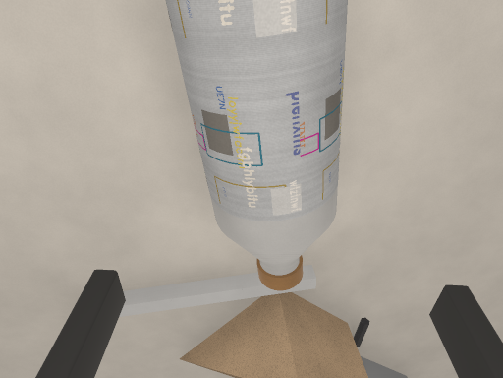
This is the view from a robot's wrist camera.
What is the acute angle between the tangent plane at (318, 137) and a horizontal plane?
29 degrees.

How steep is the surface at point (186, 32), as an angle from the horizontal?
55 degrees.

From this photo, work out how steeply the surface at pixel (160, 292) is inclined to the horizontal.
90 degrees.

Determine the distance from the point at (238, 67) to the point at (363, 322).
29.9 centimetres.

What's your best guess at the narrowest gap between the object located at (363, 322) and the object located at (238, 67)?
14.7 centimetres.

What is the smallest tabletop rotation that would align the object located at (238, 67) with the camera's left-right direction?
84 degrees.

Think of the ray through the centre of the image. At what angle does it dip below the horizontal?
54 degrees.

